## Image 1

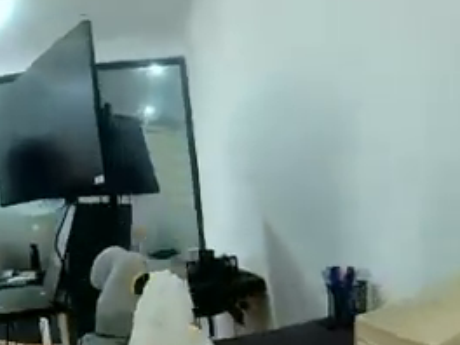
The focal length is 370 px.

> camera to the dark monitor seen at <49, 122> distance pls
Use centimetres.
approx. 76.7 centimeters
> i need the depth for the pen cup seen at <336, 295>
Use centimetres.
approx. 75.5 centimeters
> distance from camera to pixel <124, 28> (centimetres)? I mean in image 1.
approx. 232.8 centimeters
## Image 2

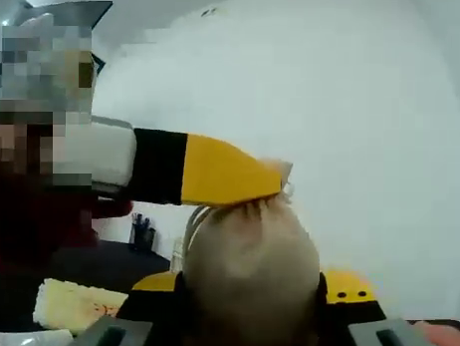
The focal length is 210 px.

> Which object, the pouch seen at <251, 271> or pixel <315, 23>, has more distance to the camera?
pixel <315, 23>
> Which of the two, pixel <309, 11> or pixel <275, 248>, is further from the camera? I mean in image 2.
pixel <309, 11>
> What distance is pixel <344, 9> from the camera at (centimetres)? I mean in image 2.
approx. 72.8 centimeters
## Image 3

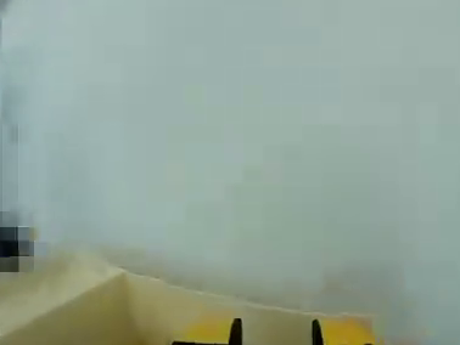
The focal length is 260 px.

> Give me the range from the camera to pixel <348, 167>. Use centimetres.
approx. 19.2 centimeters
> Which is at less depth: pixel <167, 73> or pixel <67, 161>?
pixel <167, 73>
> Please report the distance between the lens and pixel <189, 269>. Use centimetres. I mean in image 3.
approx. 26.0 centimeters
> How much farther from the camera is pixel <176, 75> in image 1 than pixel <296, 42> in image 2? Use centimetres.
195.0 centimeters
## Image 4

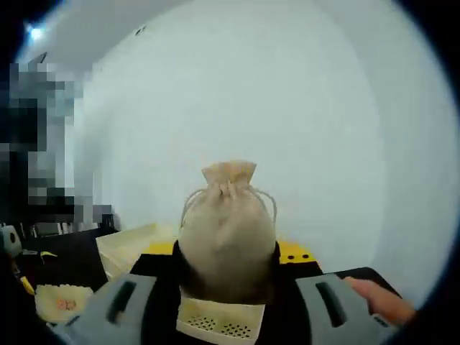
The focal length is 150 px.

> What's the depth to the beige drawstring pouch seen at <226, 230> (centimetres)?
approx. 8.5 centimeters
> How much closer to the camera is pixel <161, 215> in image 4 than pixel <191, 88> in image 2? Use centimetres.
46.5 centimeters
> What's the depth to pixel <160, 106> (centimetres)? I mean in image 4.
approx. 52.6 centimeters
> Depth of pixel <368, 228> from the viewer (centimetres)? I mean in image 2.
approx. 46.3 centimeters
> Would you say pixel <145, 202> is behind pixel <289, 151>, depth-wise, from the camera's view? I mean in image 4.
yes
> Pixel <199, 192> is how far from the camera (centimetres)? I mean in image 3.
approx. 25.0 centimeters
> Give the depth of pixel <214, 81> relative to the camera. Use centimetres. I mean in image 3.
approx. 24.0 centimeters
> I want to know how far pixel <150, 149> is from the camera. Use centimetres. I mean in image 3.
approx. 27.4 centimeters
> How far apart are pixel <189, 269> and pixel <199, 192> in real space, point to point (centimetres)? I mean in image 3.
approx. 8.4 centimeters
